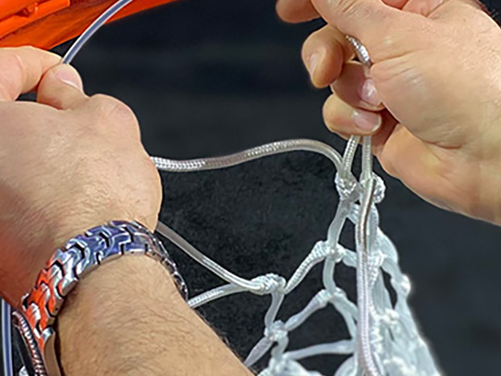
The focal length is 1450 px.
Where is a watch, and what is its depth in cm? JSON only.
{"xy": [63, 283], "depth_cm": 56.6}
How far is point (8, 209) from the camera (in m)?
0.592
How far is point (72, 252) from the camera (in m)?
0.570
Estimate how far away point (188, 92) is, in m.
0.976
